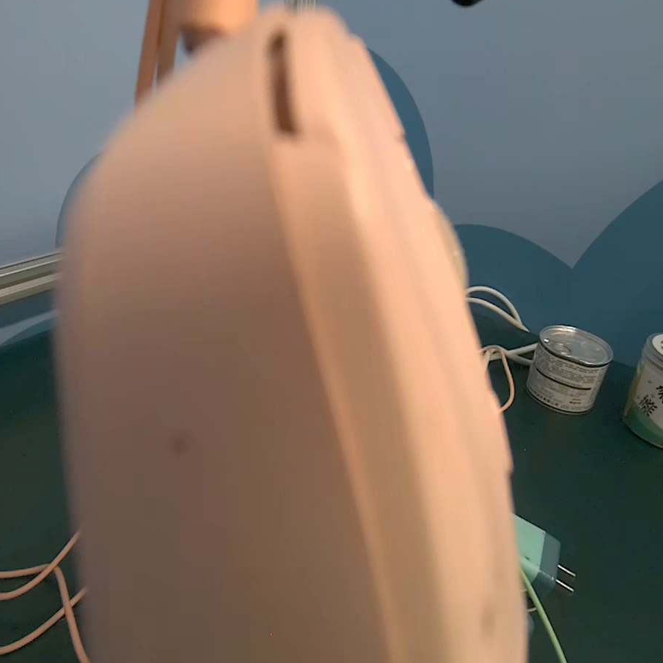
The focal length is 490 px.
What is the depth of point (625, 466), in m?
0.46
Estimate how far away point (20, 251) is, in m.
0.54
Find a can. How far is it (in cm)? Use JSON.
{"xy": [566, 369], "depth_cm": 49.6}
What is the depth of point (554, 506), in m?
0.41
